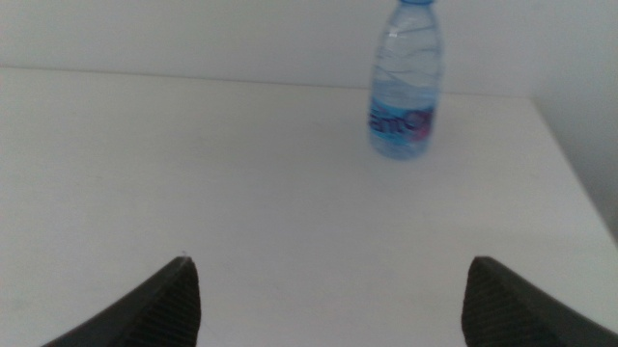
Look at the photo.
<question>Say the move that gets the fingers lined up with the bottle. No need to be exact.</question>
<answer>right: 80 millimeters, up: 28 millimeters</answer>
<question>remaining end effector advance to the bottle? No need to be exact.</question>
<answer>293 millimeters</answer>
